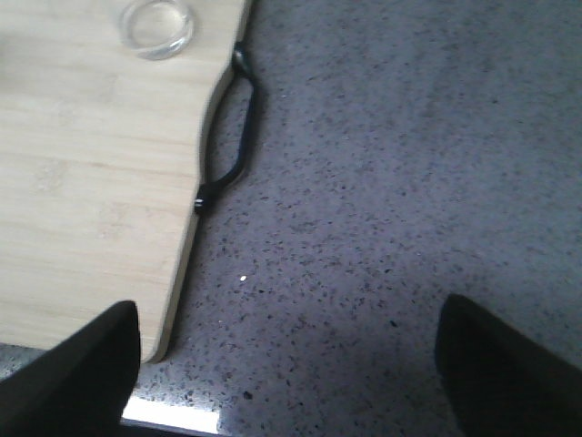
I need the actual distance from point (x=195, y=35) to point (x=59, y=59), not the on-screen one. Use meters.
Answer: 0.086
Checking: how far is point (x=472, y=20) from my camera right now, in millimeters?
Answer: 301
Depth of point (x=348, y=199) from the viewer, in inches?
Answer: 10.3
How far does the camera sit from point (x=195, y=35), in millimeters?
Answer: 283
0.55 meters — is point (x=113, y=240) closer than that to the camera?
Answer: Yes
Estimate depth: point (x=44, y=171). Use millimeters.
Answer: 255
